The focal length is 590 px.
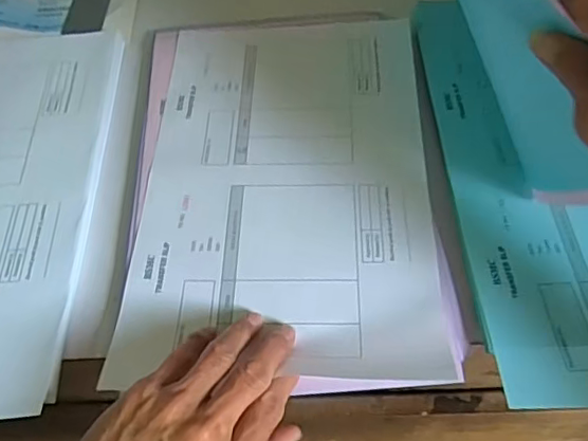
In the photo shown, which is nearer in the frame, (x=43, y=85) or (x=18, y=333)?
(x=18, y=333)

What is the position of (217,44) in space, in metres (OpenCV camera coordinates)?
(-0.072, -0.165, 0.554)

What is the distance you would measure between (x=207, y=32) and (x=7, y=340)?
331 mm

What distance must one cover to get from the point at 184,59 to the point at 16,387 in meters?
0.319

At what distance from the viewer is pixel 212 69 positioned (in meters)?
0.536

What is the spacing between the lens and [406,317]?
383 millimetres

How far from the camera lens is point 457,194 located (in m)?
0.445

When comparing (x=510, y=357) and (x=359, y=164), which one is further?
(x=359, y=164)

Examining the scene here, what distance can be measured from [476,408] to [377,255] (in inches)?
5.86

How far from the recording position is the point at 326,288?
1.323 feet

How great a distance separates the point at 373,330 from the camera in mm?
380

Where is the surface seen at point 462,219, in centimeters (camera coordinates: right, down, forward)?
(12.2, -0.1, 43.1)

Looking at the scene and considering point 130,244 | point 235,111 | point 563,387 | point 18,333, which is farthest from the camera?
point 235,111

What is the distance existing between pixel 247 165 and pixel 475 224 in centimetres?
17.8

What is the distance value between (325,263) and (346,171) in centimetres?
8.5

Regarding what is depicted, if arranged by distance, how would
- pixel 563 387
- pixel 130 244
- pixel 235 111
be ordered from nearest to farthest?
pixel 563 387 < pixel 130 244 < pixel 235 111

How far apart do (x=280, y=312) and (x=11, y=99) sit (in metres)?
0.329

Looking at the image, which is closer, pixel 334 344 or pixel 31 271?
pixel 334 344

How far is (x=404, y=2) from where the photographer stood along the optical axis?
0.573 metres

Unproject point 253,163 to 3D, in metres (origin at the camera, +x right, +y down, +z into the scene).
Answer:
(-0.032, -0.045, 0.470)

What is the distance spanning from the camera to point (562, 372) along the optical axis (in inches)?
14.11

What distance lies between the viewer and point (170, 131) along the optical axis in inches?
19.46

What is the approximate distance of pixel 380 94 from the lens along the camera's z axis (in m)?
0.503
